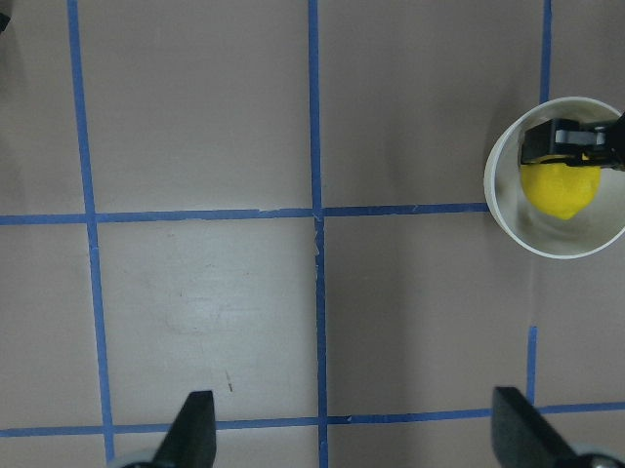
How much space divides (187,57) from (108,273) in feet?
0.791

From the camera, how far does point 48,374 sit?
49.6cm

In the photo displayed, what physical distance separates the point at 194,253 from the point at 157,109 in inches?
6.07

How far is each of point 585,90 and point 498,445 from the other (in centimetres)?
46.7

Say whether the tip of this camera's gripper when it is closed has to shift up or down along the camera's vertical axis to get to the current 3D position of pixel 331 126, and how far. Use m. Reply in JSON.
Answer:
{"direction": "up", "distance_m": 0.172}

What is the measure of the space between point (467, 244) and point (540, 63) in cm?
20.4

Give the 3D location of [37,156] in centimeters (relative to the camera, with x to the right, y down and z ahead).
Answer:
(-28.6, -8.2, 46.6)

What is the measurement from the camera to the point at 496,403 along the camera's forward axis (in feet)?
0.461

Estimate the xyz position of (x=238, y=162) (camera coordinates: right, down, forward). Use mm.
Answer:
(-80, -77, 475)

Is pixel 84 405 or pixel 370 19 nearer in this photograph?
pixel 370 19

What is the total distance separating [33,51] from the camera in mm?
453

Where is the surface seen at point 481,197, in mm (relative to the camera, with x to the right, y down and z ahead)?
(181, -42, 491)

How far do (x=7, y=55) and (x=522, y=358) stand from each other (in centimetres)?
63.8

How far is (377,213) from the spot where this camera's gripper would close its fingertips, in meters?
0.342

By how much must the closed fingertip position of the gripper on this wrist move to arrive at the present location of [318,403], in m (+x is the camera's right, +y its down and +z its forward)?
(-0.008, 0.132, 0.353)

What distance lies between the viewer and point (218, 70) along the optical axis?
0.462 metres

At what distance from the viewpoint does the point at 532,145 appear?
40.9 cm

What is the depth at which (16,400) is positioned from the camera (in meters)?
0.498

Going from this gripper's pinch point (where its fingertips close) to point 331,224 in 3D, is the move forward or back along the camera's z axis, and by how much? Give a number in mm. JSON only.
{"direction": "forward", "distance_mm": 327}

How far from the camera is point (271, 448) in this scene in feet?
1.697

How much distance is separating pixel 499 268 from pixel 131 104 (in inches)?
16.92

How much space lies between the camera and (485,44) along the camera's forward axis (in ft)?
1.541

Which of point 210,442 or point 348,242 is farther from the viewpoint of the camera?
point 348,242

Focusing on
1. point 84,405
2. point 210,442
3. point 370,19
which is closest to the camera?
point 210,442

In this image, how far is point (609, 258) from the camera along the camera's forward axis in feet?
1.671

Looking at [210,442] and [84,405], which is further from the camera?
[84,405]

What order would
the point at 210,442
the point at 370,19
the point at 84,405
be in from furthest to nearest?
the point at 84,405, the point at 370,19, the point at 210,442
